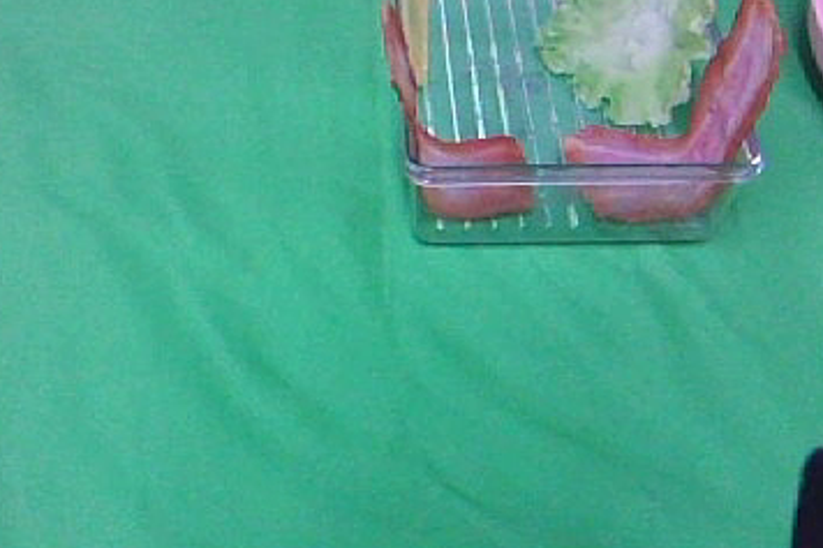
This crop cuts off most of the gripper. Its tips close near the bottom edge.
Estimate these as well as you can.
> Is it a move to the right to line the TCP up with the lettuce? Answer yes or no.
Yes
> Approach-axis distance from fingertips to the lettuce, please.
41.9 cm
